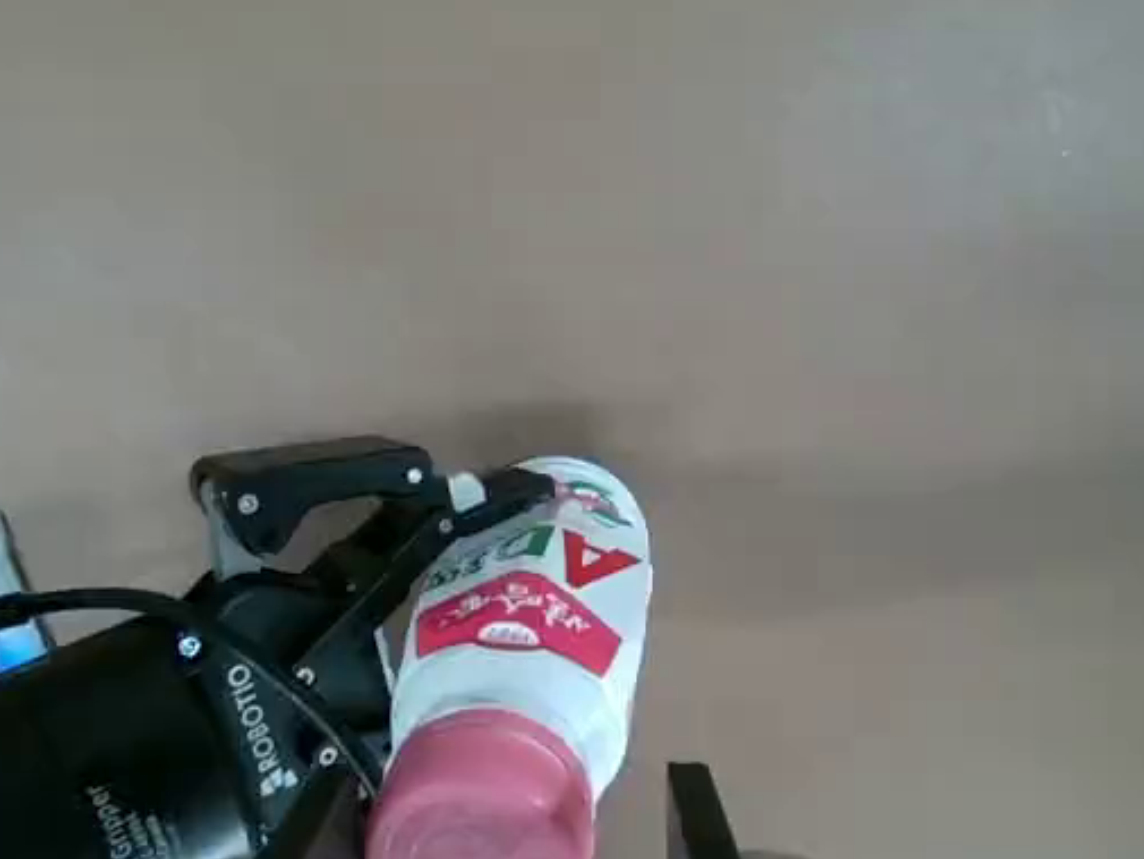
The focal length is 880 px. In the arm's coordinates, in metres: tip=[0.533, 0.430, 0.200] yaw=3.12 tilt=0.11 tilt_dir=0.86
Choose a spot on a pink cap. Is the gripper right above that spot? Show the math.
Pink cap: pixel (479, 830)
Where the gripper would land: (519, 794)
Offset right in the image ≈ -0.006 m
Offset up in the image ≈ -0.002 m
Image right, in the arm's axes = (cos(yaw), sin(yaw)) = (cos(3.12), sin(3.12)) = (-1.000, 0.022)
Image up, in the arm's axes = (-sin(yaw), cos(yaw)) = (-0.022, -1.000)
Move = offset right · image right + offset up · image up = -0.006 · (-1.000, 0.022) + (-0.002) · (-0.022, -1.000) = (0.006, 0.002) m
New position = tip + move = (0.533, 0.430) + (0.006, 0.002) = (0.539, 0.432) m
Distance to move = √(0.006² + 0.002²) = 0.006 m
Lined up (within 0.02 m)? 0.006 < 0.02, so yes
